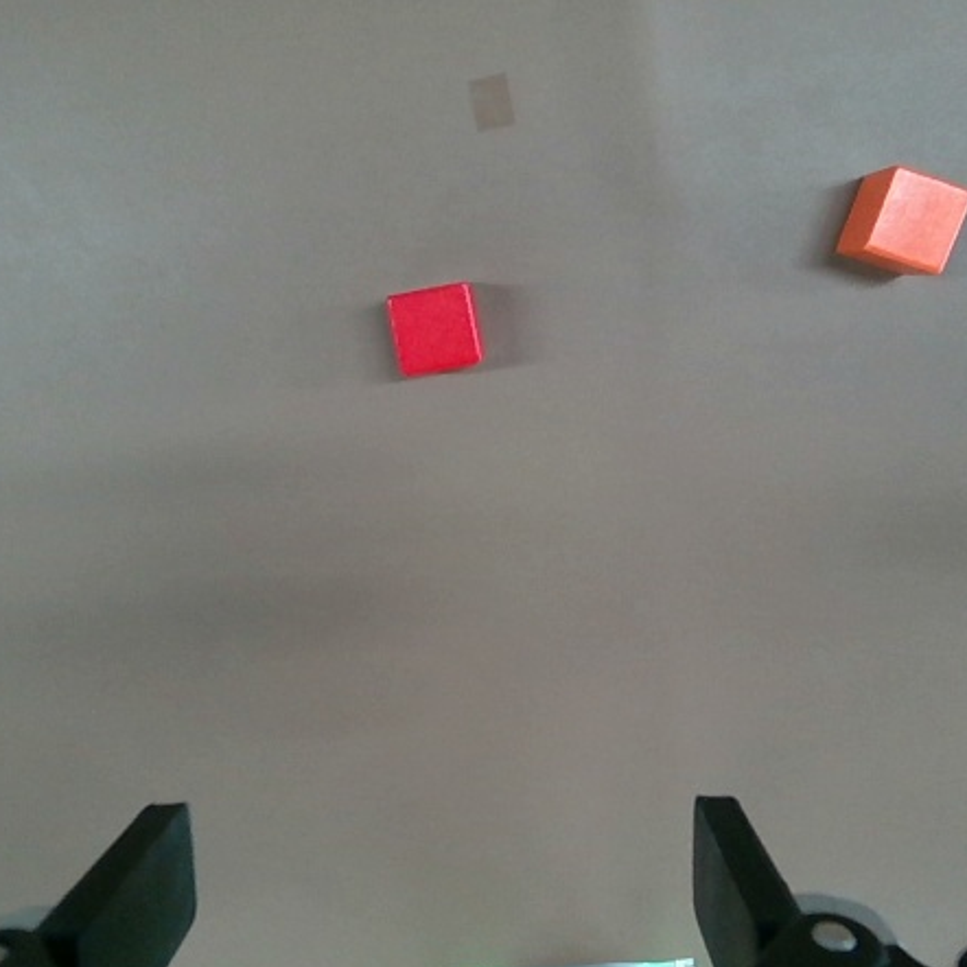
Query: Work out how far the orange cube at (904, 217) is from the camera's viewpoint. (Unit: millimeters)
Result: 488 mm
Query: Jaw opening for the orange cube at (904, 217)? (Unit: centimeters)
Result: 6.3 cm
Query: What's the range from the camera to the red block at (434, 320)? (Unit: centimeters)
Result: 50.1 cm
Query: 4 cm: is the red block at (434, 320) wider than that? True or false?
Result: True
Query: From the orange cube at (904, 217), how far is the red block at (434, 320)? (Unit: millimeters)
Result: 280 mm
